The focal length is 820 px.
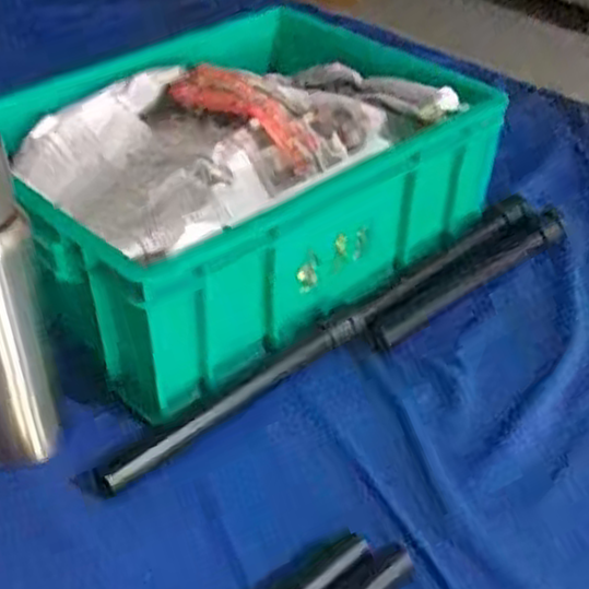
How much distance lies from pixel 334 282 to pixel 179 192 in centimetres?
14.6

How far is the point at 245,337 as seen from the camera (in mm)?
619

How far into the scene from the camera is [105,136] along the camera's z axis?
708mm

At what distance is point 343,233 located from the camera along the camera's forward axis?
63.9 cm

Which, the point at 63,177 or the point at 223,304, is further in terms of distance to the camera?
the point at 63,177

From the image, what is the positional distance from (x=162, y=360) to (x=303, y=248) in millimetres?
138

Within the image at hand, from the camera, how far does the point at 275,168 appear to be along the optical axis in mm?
646

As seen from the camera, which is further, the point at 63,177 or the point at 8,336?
the point at 63,177

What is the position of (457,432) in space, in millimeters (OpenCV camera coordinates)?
(118, 100, 597)

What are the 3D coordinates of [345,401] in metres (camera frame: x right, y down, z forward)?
(0.037, 0.078, 0.600)

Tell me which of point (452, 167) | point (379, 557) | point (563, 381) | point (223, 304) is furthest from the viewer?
point (452, 167)

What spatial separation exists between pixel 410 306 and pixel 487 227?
5.30 inches

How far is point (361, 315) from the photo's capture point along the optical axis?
0.67 m

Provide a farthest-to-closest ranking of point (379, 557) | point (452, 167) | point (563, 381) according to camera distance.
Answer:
point (452, 167)
point (563, 381)
point (379, 557)

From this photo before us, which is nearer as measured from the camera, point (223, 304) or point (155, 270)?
point (155, 270)

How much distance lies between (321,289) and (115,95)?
0.25 meters

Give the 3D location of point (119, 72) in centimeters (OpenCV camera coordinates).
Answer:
(-15.9, -20.1, 74.7)

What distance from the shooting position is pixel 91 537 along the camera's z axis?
20.80 inches

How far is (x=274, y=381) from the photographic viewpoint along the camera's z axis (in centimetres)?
61.3

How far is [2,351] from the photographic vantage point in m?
0.52

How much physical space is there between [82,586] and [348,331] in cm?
27.3

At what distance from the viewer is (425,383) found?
626 millimetres

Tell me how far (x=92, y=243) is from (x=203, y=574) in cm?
22.9
